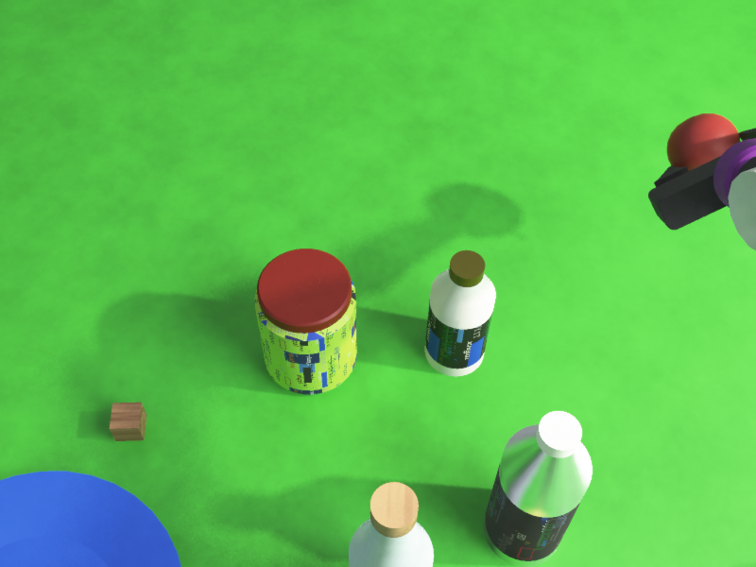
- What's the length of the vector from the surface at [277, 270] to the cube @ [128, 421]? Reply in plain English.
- approx 7.6 inches
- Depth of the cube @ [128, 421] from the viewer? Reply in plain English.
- Close to 32.9 inches.
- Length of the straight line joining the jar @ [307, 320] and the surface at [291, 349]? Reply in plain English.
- Roughly 1.6 inches.
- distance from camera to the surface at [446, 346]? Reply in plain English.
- The depth is 33.7 inches.
